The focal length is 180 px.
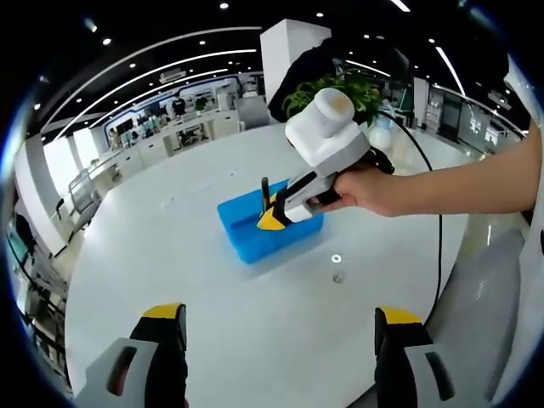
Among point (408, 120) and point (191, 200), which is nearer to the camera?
point (191, 200)

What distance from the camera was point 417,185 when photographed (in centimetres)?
15.2

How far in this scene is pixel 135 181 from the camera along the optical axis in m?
0.666

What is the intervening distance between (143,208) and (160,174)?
27.5 centimetres

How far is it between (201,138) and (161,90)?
205.0 cm

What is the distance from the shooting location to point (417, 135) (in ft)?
3.061

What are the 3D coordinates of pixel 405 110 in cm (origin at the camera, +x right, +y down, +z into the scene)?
(123.5, -108.6, 121.9)

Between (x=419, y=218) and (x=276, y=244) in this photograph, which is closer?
(x=276, y=244)

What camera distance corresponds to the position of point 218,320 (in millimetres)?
212

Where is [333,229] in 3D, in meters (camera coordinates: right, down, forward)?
(0.097, 0.019, 0.327)

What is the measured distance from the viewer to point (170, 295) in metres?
0.241

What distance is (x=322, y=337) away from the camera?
18.7cm

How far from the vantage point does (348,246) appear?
29.4 cm

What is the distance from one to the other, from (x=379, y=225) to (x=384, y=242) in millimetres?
45

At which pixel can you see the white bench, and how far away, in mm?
[213, 314], 219 mm

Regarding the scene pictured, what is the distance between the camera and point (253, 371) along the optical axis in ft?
0.522

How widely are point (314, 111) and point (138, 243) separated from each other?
0.461 m

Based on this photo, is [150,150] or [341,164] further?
[150,150]
